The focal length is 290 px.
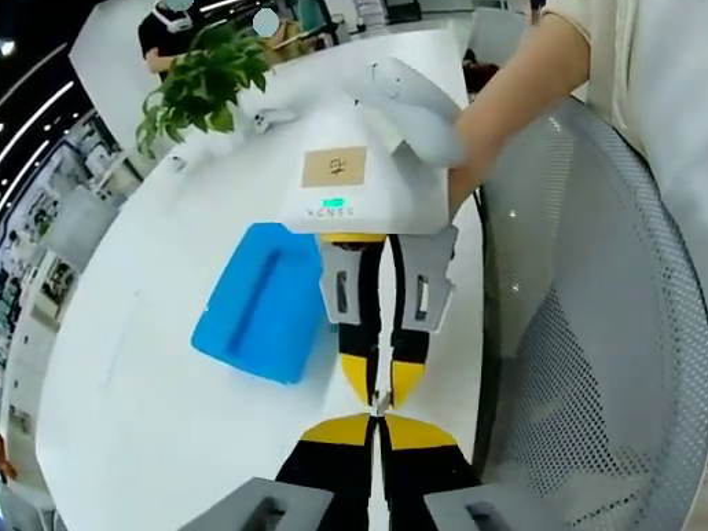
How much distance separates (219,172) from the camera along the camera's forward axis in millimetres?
618

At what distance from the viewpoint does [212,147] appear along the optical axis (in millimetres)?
693

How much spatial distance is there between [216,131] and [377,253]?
63.0cm

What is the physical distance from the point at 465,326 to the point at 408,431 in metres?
0.177

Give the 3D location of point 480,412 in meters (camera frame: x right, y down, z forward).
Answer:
(0.109, 0.129, 0.214)

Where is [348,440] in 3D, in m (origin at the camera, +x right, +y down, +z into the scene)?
(-0.003, 0.054, 0.078)

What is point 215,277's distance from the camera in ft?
1.296

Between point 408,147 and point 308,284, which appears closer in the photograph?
point 408,147

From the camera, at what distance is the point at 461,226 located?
1.029ft

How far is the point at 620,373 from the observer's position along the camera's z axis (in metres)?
0.112

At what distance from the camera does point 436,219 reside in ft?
0.374

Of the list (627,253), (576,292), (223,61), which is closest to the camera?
(627,253)

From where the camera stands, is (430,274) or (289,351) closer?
(430,274)

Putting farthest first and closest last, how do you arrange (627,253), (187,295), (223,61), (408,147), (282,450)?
(223,61) > (187,295) > (282,450) > (627,253) > (408,147)

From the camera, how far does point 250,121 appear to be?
0.679 meters

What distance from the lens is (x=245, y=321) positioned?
0.321 metres

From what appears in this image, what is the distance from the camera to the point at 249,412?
25.9 centimetres

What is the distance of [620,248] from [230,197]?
582 mm

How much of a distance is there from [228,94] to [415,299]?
0.653 m

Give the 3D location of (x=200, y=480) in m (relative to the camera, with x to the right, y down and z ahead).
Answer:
(-0.178, 0.233, 0.222)

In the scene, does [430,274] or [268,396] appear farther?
[268,396]

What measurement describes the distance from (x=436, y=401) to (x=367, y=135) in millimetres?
208

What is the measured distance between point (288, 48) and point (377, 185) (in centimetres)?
186.2
